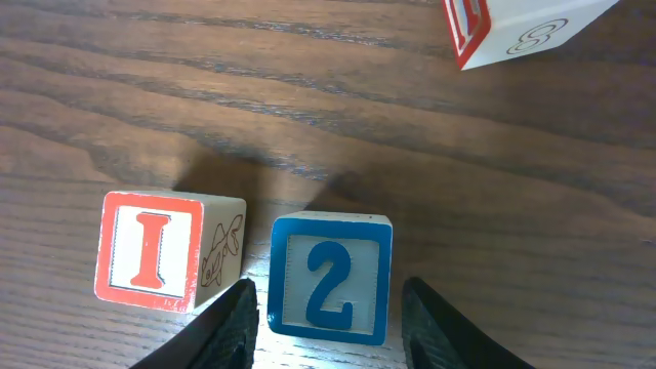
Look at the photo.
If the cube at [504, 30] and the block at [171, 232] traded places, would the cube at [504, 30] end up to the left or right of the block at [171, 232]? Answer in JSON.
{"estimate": "left"}
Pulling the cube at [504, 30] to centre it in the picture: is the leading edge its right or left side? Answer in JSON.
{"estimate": "left"}
